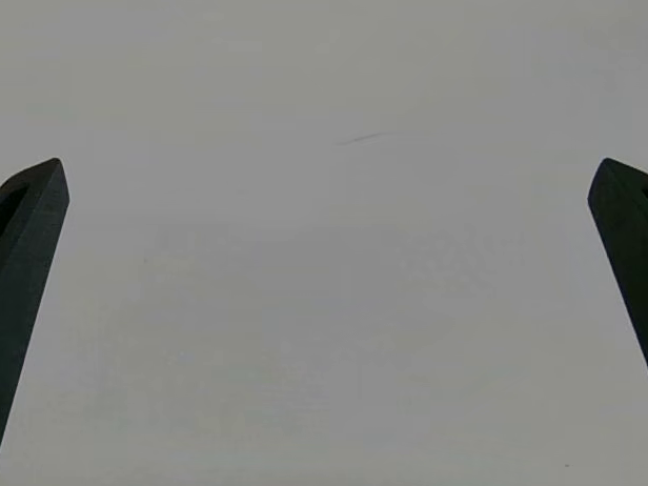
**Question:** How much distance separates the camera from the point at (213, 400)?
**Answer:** 9.5 inches.

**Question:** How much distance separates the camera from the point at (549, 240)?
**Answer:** 11.8 inches.

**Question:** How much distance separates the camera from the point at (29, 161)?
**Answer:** 11.9 inches.

